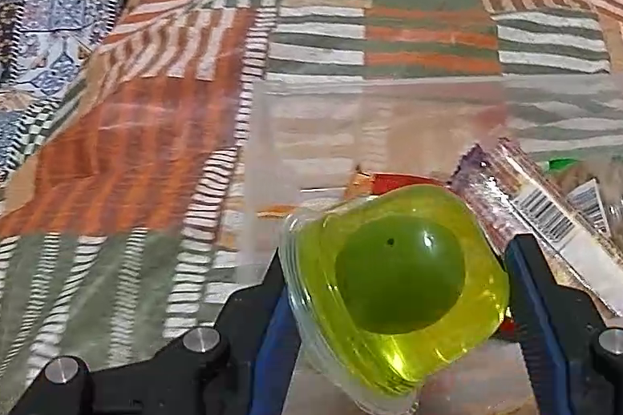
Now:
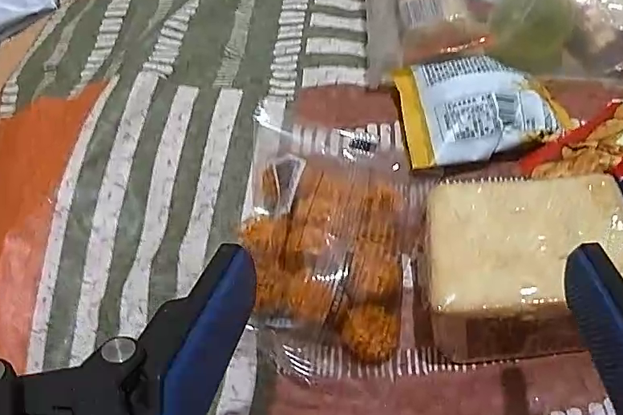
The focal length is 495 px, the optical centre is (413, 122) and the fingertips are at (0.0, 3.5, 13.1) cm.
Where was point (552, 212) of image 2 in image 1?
out of view
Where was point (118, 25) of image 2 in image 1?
out of view
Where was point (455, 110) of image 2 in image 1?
out of view
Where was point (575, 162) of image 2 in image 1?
out of view
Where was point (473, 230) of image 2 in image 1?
out of view
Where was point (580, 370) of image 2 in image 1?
out of view
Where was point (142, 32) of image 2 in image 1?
[19, 334]
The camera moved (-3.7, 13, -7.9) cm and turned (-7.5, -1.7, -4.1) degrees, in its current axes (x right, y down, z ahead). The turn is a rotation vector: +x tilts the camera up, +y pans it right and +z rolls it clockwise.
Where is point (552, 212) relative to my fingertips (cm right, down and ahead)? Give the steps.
In image 1: out of view, so can't triangulate
Depth by eye ≈ 16.8 cm
Right of the camera ≈ 4.9 cm
Down from the camera ≈ 3.2 cm
Offset = (right, down, depth) − fingertips = (4.9, 3.2, 16.8) − (0.0, 3.5, 13.1) = (4.9, -0.3, 3.7) cm
Between the fingers? no
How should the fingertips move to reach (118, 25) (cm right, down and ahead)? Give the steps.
In image 1: out of view, so can't triangulate
Depth by eye ≈ 28.3 cm
Right of the camera ≈ -19.7 cm
Down from the camera ≈ -6.5 cm
Offset = (right, down, depth) − fingertips = (-19.7, -6.5, 28.3) − (0.0, 3.5, 13.1) = (-19.7, -10.0, 15.2) cm
Between the fingers? no
